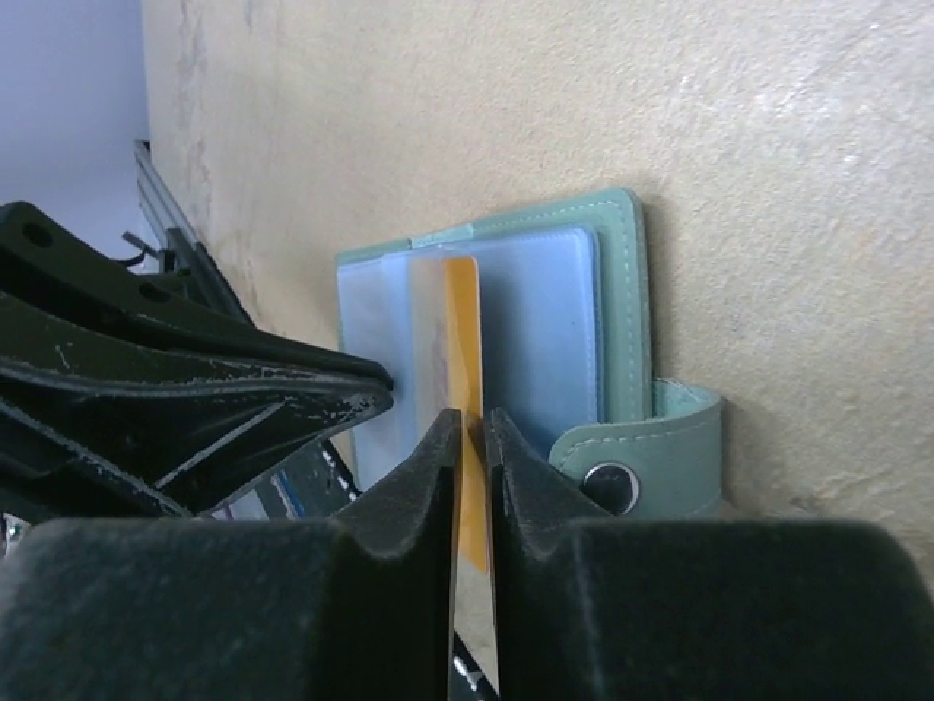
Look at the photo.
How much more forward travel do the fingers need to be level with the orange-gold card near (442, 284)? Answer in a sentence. The remaining forward travel before the fingers are even with the orange-gold card near (442, 284) is 3.9 cm.
